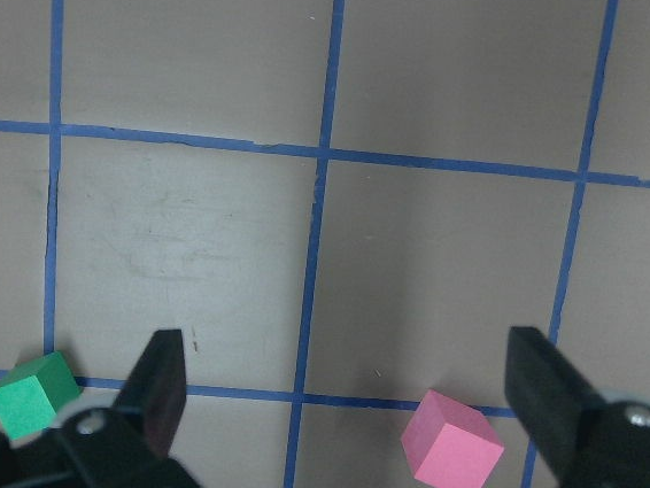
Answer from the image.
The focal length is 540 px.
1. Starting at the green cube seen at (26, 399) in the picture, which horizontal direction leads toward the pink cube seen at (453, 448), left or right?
Right
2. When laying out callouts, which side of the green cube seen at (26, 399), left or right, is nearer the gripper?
Right
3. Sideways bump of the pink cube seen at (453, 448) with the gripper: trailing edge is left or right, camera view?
Left
